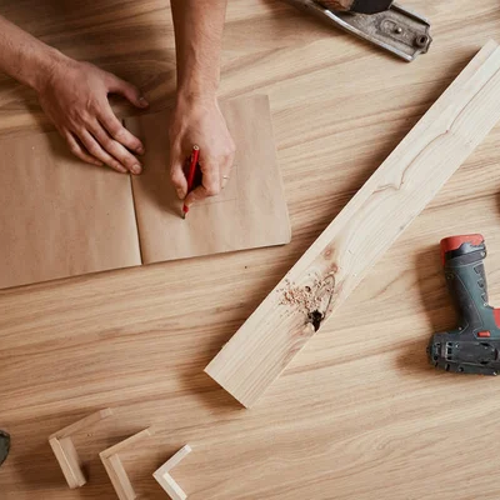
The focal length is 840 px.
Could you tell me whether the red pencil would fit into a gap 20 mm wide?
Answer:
Yep.
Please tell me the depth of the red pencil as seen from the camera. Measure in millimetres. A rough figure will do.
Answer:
About 1104 mm.
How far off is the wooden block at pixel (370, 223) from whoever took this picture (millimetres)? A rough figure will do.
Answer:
About 1125 mm.
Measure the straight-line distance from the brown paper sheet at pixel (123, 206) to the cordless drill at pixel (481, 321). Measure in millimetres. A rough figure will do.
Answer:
About 507 mm.
